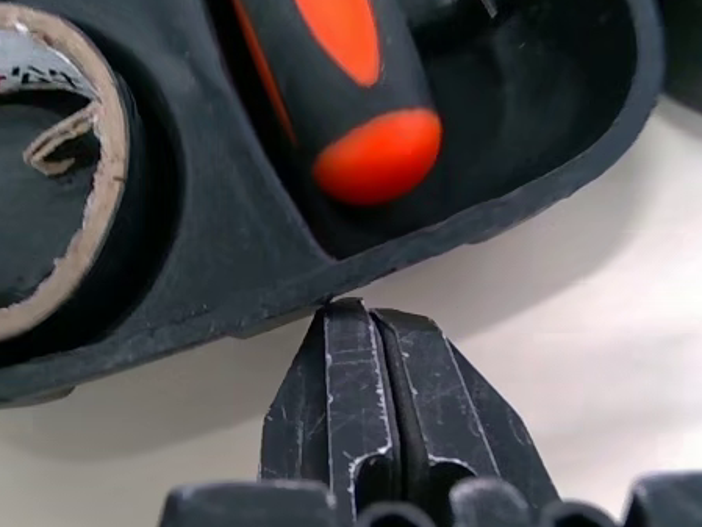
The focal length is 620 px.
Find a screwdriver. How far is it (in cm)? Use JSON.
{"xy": [321, 17], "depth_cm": 10.6}
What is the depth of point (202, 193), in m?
0.106
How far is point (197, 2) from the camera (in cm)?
11.2
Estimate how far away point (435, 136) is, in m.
0.111
